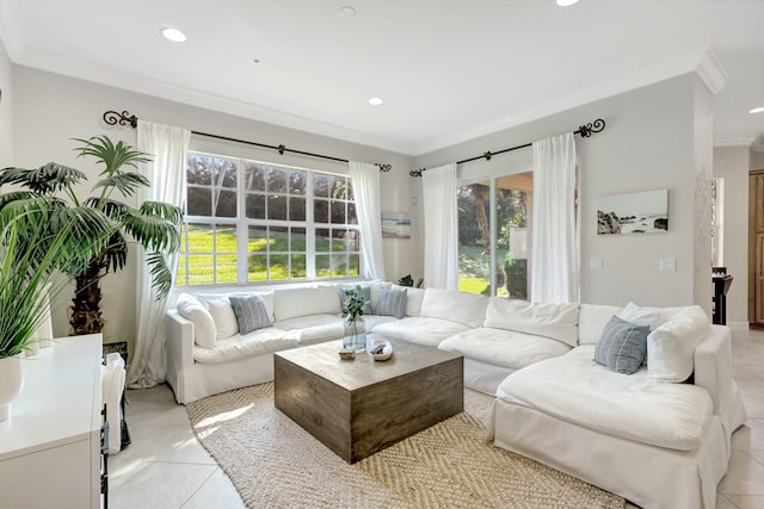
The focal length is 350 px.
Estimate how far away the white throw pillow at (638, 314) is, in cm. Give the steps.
Endpoints: (620, 311), (659, 323)
True size ≈ 27.8 cm
Size in the image = sqrt((659 - 620)^2 + (323 - 311)^2) = 41 px
Depth = focal length * true size / size in the image = 350 * 27.8 / 41 = 237.3 cm
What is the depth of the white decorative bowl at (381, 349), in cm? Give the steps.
Endpoints: (369, 352), (393, 352)
True size ≈ 16.8 cm
Size in the image = 393 - 369 = 24 px
Depth = focal length * true size / size in the image = 350 * 16.8 / 24 = 245.0 cm
